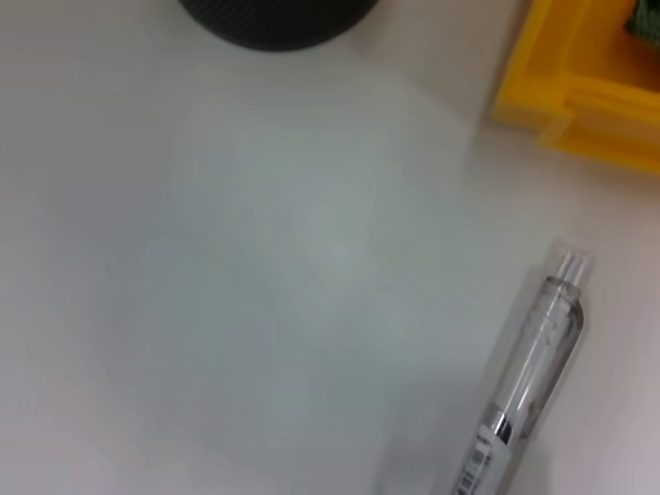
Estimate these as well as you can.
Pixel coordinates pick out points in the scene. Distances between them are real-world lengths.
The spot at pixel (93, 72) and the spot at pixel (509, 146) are 5.4 in apart.
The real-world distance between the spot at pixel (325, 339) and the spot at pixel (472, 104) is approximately 3.5 in.
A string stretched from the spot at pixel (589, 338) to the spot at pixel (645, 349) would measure 0.7 in.
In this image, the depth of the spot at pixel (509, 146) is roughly 7.8 in.
